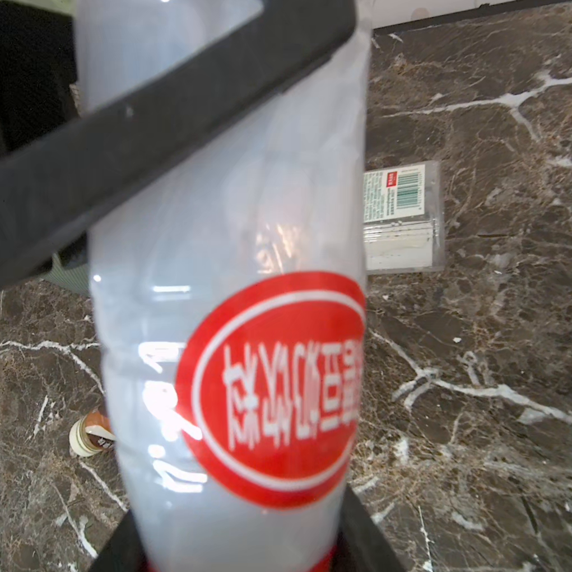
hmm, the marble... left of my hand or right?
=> right
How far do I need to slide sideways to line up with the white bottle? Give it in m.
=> left by 0.003
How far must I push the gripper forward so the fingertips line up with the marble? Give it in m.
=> 0.083
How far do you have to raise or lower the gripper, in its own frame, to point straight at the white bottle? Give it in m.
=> up by 0.064
